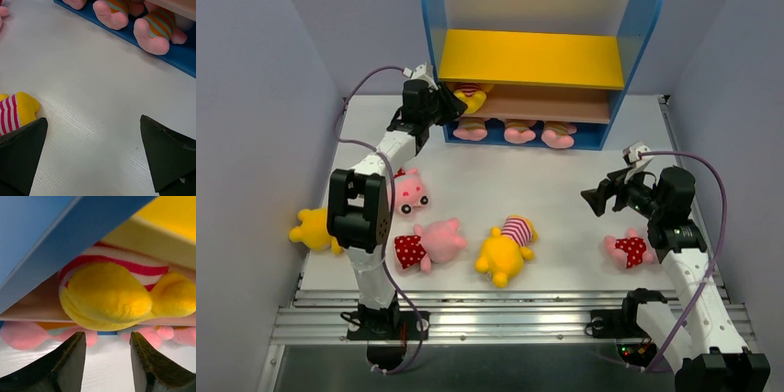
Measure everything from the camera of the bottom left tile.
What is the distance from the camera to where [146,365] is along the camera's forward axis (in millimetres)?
85

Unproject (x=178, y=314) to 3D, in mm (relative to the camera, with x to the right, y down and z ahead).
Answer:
(54, 14, 147)

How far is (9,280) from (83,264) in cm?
5.5

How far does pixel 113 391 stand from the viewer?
1.136 feet

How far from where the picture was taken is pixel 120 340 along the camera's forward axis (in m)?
0.377

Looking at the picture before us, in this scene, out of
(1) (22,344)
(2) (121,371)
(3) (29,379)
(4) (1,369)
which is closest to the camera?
(3) (29,379)

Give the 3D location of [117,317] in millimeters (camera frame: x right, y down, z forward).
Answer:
(10, 12, 117)

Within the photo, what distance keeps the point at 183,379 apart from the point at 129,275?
68 mm

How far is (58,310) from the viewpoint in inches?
6.89

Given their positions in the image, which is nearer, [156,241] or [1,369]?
[156,241]

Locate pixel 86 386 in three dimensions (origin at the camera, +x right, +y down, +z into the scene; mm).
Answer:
(-17, 135, 323)

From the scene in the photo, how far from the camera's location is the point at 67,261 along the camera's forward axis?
66 mm

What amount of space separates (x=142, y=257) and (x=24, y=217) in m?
0.085

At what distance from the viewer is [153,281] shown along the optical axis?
146mm

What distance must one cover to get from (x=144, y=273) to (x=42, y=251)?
92mm

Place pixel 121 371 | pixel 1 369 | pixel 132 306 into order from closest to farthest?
pixel 132 306 < pixel 1 369 < pixel 121 371

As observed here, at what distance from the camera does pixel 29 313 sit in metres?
0.163

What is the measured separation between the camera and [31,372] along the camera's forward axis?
82 millimetres

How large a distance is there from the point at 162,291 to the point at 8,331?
159 mm

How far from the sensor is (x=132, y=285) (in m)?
0.118

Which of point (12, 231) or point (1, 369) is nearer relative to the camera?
point (12, 231)

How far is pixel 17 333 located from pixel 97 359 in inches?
6.04

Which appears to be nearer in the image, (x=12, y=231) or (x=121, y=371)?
(x=12, y=231)
